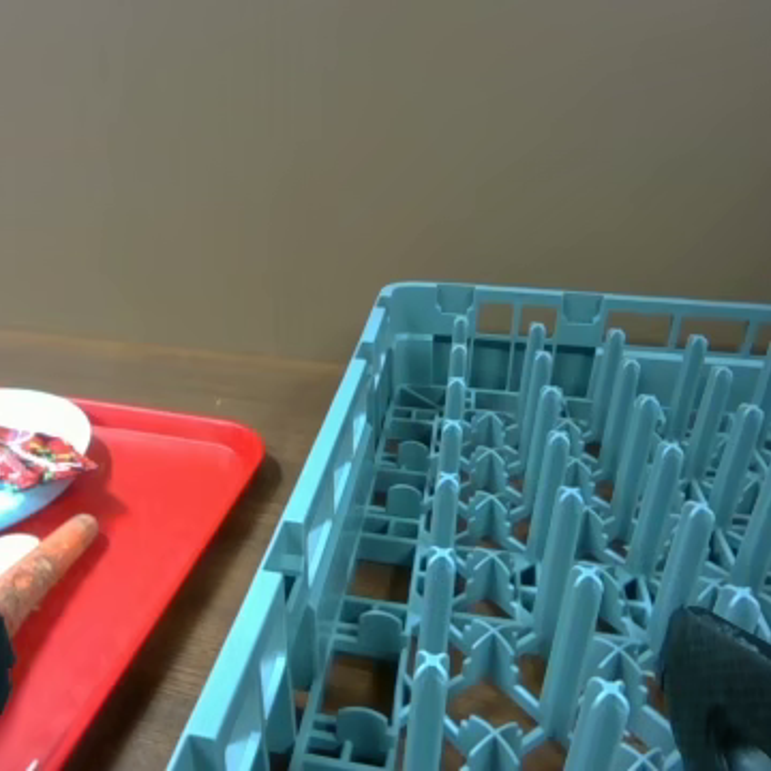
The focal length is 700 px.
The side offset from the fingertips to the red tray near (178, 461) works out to 0.108 metres left.
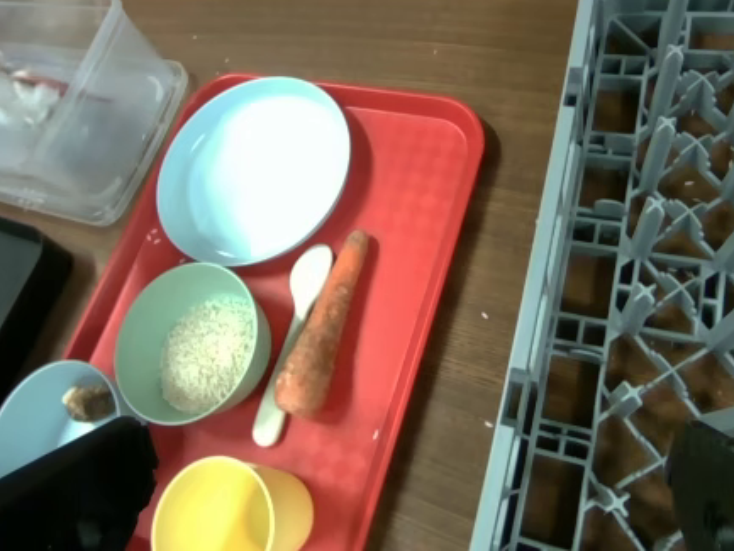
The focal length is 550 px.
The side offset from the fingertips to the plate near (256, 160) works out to 0.140 metres left.
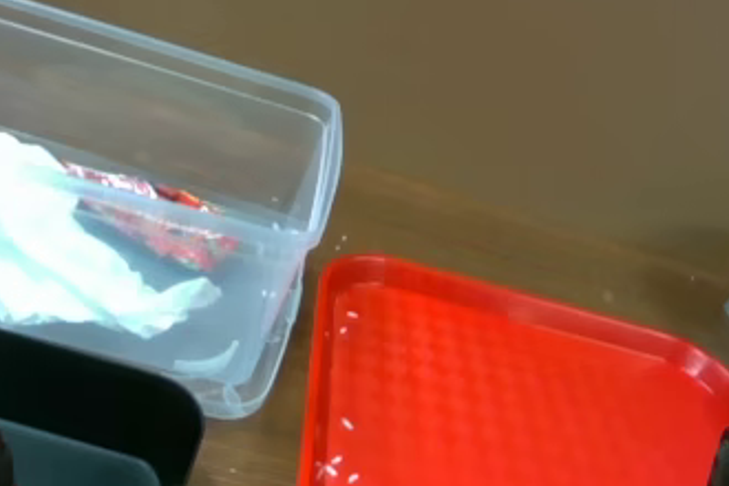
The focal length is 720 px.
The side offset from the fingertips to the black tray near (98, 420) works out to 0.112 metres left.
